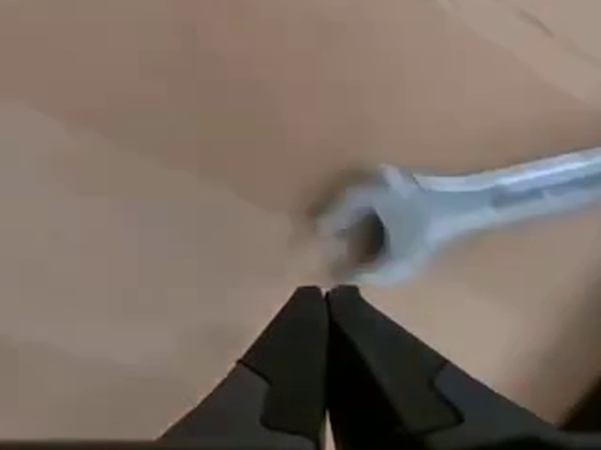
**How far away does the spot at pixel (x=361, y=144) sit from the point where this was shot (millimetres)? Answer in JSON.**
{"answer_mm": 114}

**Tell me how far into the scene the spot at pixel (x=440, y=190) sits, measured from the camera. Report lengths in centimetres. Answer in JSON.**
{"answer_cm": 12.3}

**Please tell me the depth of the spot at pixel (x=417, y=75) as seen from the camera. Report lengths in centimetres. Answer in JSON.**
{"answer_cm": 11.0}

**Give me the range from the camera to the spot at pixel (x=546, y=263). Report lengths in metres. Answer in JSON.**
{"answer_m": 0.144}

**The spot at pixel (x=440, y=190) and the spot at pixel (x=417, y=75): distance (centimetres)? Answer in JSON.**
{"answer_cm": 2.5}

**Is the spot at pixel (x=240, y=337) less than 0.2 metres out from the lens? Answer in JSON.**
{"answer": true}

